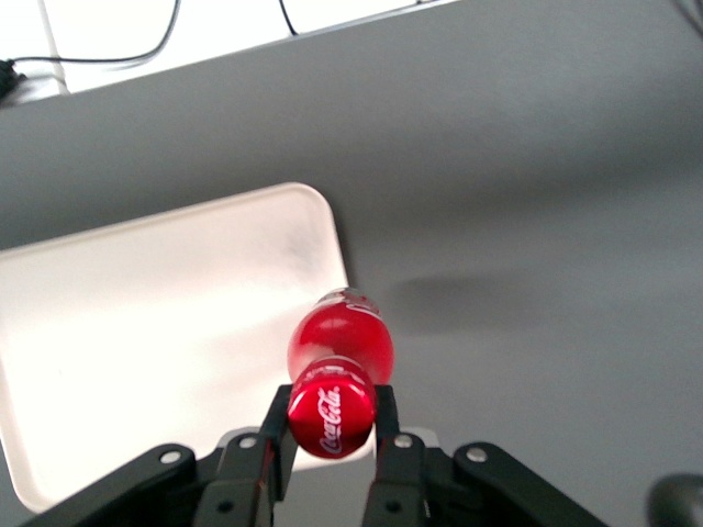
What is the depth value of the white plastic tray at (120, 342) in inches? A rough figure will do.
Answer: 16
